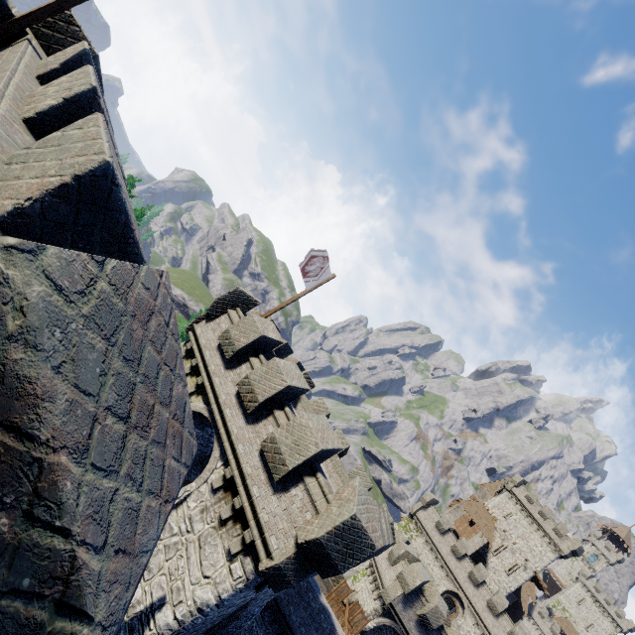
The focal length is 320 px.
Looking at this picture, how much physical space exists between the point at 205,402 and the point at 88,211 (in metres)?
11.4

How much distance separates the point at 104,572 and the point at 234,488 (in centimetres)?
1103

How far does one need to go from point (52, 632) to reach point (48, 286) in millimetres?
1031

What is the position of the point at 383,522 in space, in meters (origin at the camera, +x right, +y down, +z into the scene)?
(2.65, 8.22, 12.74)

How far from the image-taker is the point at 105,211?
2.66m

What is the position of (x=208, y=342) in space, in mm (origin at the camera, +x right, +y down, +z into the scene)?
(-4748, 1106, 13875)

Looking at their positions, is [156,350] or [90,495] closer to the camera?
[90,495]

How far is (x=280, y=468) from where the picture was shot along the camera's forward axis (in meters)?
9.84

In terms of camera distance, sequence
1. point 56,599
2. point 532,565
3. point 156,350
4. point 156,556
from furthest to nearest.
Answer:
point 532,565 → point 156,556 → point 156,350 → point 56,599

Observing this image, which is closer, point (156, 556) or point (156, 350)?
point (156, 350)

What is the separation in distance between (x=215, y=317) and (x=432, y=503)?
44.7m

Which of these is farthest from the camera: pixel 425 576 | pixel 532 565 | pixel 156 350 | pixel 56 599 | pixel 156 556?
pixel 532 565

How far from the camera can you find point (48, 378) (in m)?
0.92

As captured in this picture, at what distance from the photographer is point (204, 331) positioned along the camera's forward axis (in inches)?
563

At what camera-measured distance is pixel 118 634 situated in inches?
363

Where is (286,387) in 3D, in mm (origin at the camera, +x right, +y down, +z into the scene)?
(-1106, 2475, 11234)

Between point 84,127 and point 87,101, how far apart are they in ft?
5.08

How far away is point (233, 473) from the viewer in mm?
10562

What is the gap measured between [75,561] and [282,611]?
27844 millimetres

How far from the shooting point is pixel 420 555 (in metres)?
40.2

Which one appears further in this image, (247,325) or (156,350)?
(247,325)

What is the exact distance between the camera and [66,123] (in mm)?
4074

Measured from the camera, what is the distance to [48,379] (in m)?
0.92
